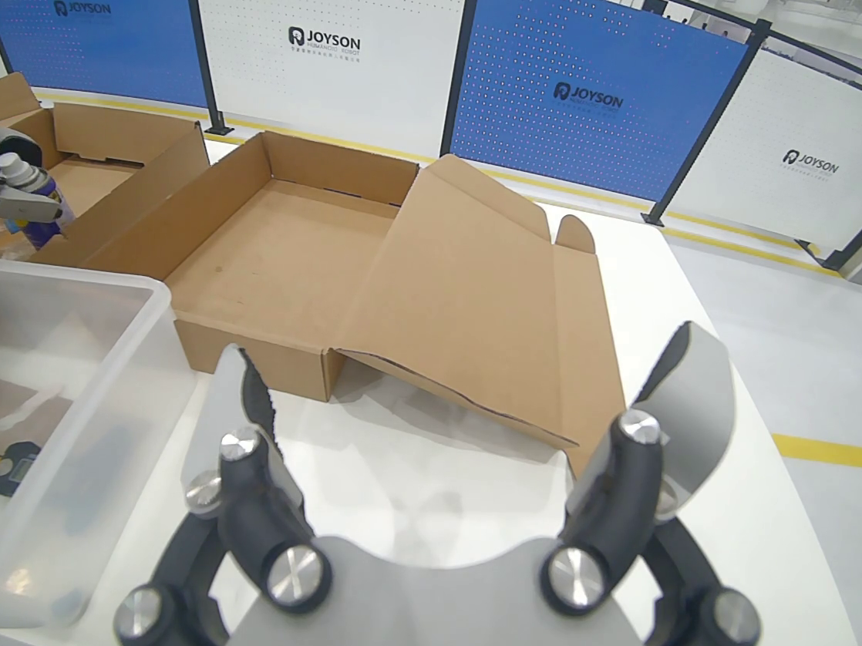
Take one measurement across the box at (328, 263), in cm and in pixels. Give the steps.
Physical size ≈ 48.3 cm
Edge pixels: (146, 213), (611, 341)
Size in the image = √((611 − 146)² + (341 − 213)²) = 482 px
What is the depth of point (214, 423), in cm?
8.6
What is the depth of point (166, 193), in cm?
41.8
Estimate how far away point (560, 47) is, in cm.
189.7
